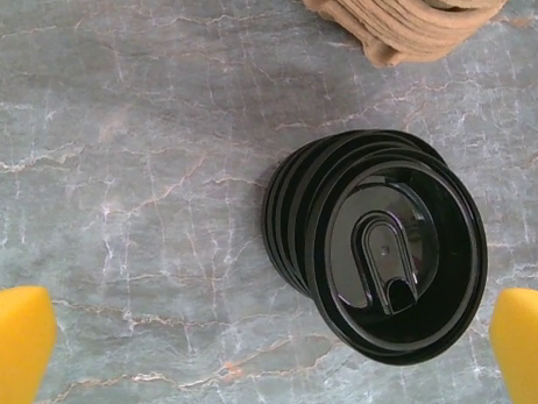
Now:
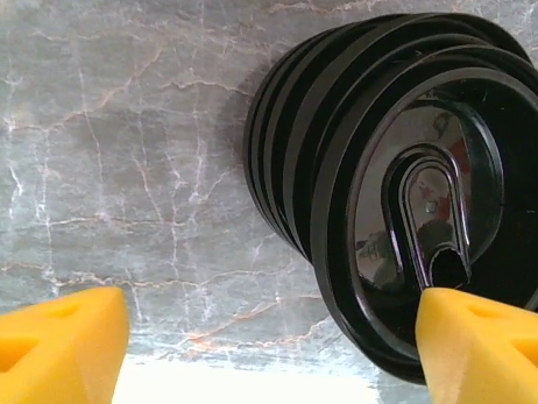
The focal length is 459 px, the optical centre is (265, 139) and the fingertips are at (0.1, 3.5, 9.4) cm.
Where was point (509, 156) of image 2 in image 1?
[437, 218]
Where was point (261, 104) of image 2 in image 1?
[272, 191]
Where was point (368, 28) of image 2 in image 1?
[335, 140]
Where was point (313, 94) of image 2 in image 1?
[303, 183]
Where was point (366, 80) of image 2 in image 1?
[333, 171]
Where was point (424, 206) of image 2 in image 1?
[380, 251]
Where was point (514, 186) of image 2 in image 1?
[442, 239]
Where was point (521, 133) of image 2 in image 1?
[440, 201]
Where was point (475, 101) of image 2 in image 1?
[408, 182]
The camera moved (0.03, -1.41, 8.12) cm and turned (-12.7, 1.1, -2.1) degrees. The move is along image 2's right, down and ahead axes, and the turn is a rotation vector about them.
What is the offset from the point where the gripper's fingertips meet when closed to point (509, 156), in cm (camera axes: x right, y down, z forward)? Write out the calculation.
Match in image 1: (437, 218)
Lens distortion: small
Without the rotation = (437, 218) rotated by (12.7, -1.1, 2.1) degrees = (423, 121)
Parallax in x = 423 - 509 = -86 px
Pixels from centre = 423 - 265 = 158 px
Depth = (focal length * move right - pixels from centre * move ahead) / parallax = (459 * 0.03 - 158 * 8.12) / (-86) = (13.77 - 1282.96) / (-86) = -1269.19 / (-86) = 14.8 cm
Right of the camera = (x - centre x) * depth / focal length = (509 - 265) * 14.8 / 459 = 7.9 cm
Down from the camera = (y - centre y) * depth / focal length = (156 - 139) * 14.8 / 459 = 0.5 cm
Offset = (right, down, depth) - fingertips = (7.9, 0.5, 14.8) - (0.1, 3.5, 9.4) = (7.8, -3.0, 5.4) cm
Between the fingers? no
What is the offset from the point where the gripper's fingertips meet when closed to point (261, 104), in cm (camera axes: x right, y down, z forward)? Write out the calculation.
Match in image 1: (272, 191)
Lens distortion: small
Without the rotation = (272, 191) rotated by (12.7, -1.1, 2.1) degrees = (263, 89)
Parallax in y = 89 - 104 = -15 px
Pixels from centre = 89 - 139 = -50 px
Depth = (focal length * move down - pixels from centre * move ahead) / parallax = (459 * (-1.41) - (-50) * 8.12) / (-15) = (-647.19 - (-406)) / (-15) = -241.19 / (-15) = 16.1 cm
Right of the camera = (x - centre x) * depth / focal length = (261 - 265) * 16.1 / 459 = -0.1 cm
Down from the camera = (y - centre y) * depth / focal length = (104 - 139) * 16.1 / 459 = -1.2 cm
Offset = (right, down, depth) - fingertips = (-0.1, -1.2, 16.1) - (0.1, 3.5, 9.4) = (-0.2, -4.7, 6.7) cm
Between the fingers? no
